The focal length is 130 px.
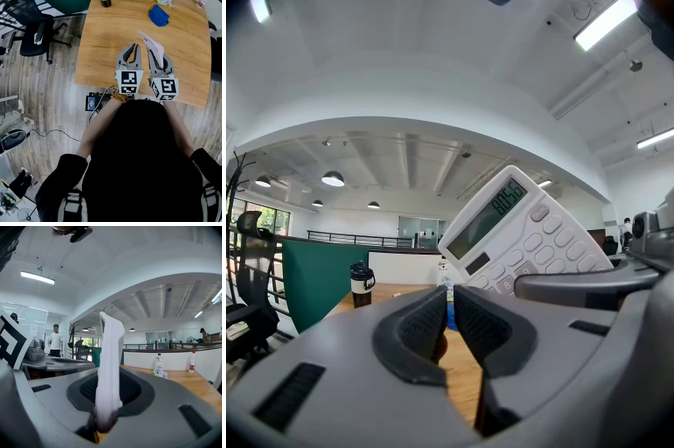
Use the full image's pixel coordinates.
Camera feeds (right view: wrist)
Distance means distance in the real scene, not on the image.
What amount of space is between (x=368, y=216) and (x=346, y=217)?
1073 mm

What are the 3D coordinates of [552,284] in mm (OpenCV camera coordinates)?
(69, 40, 72)

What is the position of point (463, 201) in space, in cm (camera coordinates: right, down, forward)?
(56.9, -100.0, 583.3)

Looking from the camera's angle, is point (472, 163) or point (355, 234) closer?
point (472, 163)

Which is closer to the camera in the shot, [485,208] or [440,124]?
[485,208]

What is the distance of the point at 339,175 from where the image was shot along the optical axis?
7.257 ft

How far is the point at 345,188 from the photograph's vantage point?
189.60 inches

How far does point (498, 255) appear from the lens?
114 mm

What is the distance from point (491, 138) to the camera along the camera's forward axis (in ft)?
3.906

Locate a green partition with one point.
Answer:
(311,275)

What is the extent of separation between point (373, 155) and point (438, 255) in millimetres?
3826

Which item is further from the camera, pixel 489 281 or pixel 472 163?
pixel 472 163

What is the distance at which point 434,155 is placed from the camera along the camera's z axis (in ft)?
11.540

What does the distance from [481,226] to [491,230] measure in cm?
1.0

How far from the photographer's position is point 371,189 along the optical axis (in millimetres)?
5050

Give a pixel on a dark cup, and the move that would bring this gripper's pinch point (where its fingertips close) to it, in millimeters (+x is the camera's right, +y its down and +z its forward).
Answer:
[360, 284], offset (-323, 168, 285)

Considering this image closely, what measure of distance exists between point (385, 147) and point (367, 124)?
2.424 meters

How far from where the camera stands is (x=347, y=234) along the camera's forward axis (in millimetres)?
4983

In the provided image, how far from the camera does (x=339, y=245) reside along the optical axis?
0.722 m
